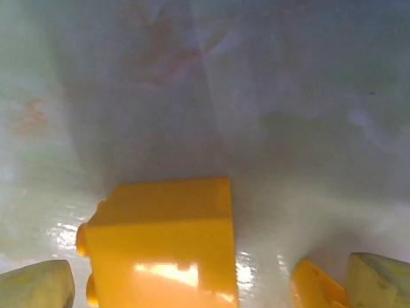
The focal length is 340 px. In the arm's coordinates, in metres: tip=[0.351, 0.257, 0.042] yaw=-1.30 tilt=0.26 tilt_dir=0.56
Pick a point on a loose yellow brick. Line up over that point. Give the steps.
Loose yellow brick: pixel (160, 253)
Spot straight below the gripper: (208, 273)
Error right in the image ≈ -0.012 m
Error up in the image ≈ 0.009 m
Image right, in the arm's axes = (cos(yaw), sin(yaw)) = (cos(-1.30), sin(-1.30)) = (0.267, -0.964)
Image up, in the arm's axes = (-sin(yaw), cos(yaw)) = (0.964, 0.267)
Move = error right · image right + error up · image up = -0.012 · (0.267, -0.964) + 0.009 · (0.964, 0.267) = (0.005, 0.014) m
Target = tip + move = (0.351, 0.257) + (0.005, 0.014) = (0.356, 0.271) m
Length of the move = √(0.005² + 0.014²) = 0.015 m
Lined up before the move (within 0.02 m)? 0.015 < 0.02, so yes
